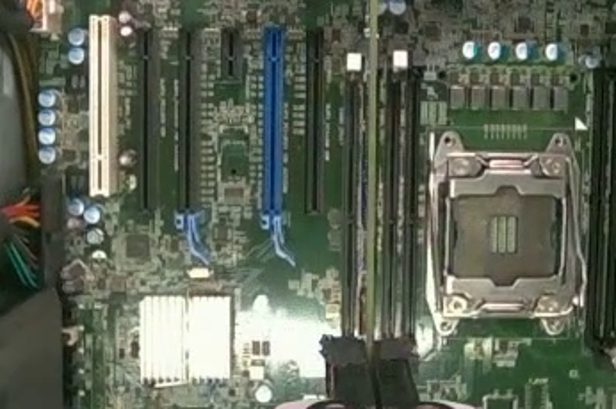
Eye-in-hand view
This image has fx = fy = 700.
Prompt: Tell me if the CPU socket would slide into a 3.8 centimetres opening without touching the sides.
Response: no

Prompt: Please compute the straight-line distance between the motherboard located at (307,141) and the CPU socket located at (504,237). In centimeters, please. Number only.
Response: 11.0

